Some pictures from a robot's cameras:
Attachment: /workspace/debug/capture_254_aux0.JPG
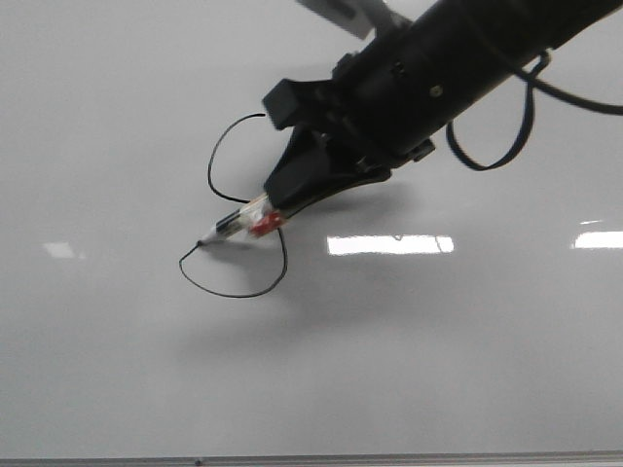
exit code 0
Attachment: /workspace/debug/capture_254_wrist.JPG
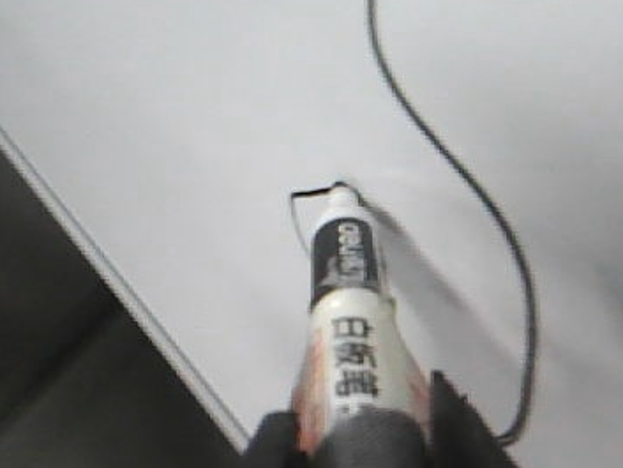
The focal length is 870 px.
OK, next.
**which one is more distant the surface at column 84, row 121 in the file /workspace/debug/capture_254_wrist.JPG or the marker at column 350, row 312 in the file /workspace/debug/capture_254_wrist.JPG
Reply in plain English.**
The surface at column 84, row 121 in the file /workspace/debug/capture_254_wrist.JPG, I'd say.

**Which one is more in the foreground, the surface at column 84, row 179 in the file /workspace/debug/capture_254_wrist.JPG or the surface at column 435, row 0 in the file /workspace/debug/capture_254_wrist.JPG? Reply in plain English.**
That would be the surface at column 435, row 0 in the file /workspace/debug/capture_254_wrist.JPG.

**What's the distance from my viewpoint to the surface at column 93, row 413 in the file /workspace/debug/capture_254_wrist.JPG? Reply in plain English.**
I'd say 1240mm.

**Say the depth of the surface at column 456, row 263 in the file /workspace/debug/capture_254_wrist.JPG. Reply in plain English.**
The depth is 185mm.

